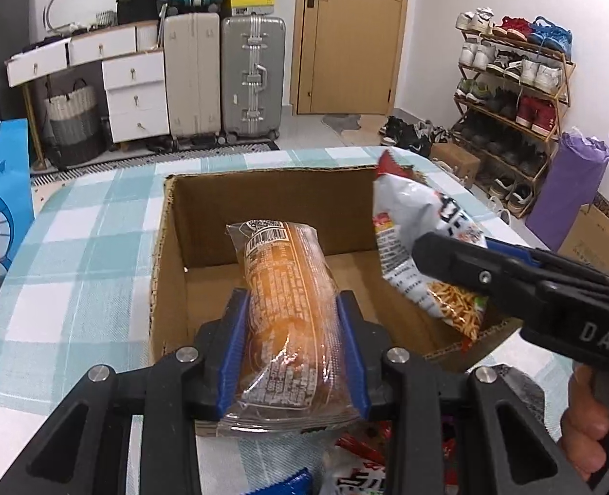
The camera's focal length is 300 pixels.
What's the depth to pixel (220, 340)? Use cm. 9.0cm
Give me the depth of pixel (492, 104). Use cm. 157.4cm
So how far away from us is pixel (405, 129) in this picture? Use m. 2.267m
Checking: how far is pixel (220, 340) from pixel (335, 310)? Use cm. 5.2cm
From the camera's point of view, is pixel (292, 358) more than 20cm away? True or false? false
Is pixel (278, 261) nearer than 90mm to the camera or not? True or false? false
